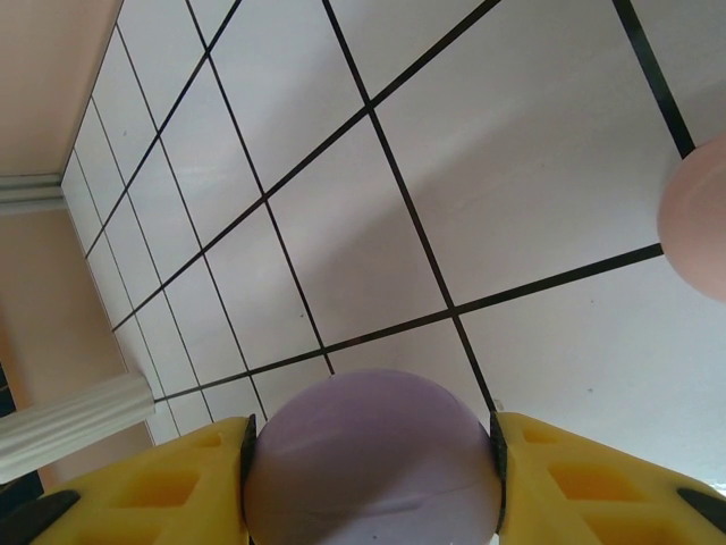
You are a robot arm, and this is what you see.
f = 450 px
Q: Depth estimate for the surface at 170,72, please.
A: 317 millimeters.
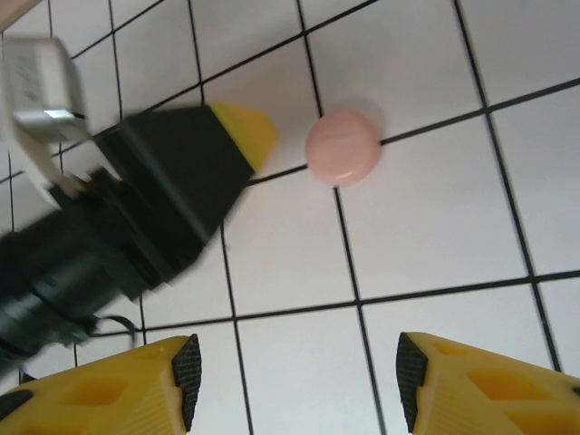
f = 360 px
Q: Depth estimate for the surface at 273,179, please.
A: 270 millimeters.
